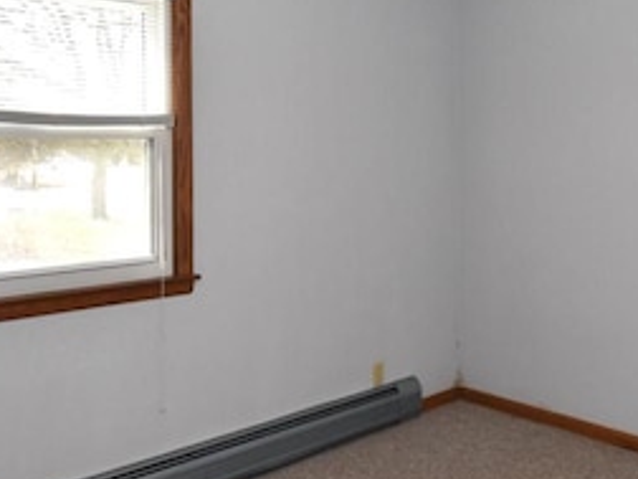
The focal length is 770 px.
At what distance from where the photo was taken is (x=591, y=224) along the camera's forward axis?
12.5 feet

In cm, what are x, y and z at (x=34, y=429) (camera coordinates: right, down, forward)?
(-104, 70, 309)

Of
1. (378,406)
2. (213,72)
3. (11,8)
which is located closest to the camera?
(11,8)

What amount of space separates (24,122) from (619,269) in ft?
8.97

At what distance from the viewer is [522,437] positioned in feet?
12.9

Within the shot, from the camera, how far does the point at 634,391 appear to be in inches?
145

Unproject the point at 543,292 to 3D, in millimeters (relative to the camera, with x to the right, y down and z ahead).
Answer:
(1220, 285, 4082)

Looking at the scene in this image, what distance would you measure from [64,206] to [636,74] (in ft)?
8.62

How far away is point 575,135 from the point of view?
3832 millimetres

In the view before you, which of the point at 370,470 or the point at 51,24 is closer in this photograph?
the point at 51,24

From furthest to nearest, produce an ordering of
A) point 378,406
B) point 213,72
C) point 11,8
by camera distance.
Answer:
point 378,406 → point 213,72 → point 11,8

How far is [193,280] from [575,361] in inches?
78.6

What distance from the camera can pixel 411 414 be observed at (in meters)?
4.24

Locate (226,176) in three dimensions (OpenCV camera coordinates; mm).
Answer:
(-403, -293, 3545)

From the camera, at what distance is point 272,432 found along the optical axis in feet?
12.0

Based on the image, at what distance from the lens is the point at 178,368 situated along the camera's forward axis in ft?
11.3

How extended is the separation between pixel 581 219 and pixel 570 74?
75 cm

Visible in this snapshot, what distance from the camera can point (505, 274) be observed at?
4.29 m

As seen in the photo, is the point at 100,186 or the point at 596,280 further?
the point at 596,280

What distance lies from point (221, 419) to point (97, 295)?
0.84 metres

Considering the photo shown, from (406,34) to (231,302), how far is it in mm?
1757

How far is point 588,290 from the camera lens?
3.86 metres
